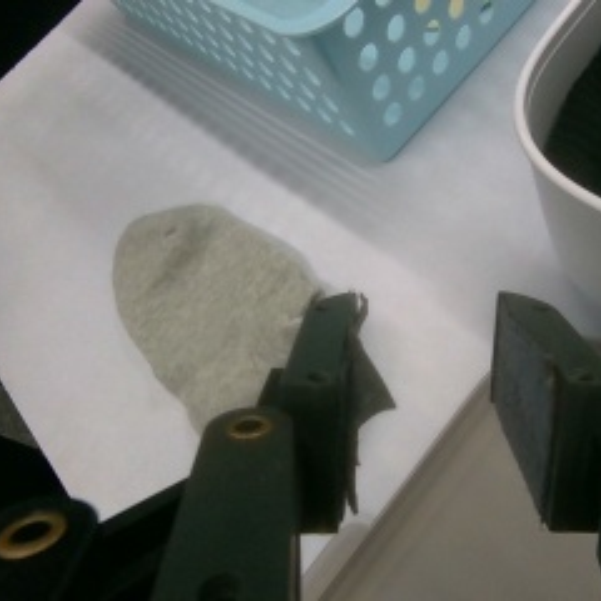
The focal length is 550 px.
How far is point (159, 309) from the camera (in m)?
0.253
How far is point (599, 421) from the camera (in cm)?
7.2
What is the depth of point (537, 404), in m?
0.079
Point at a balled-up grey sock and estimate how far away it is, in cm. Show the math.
Pixel: (214, 284)
Endpoints: (138, 348), (291, 252)
Apparent span = √((291 − 138)² + (348 − 252)²) = 181 px
True span ≈ 8.3 cm
Depth = focal length × true span ÷ apparent span = 550 × 8.3 ÷ 181 = 25.2 cm
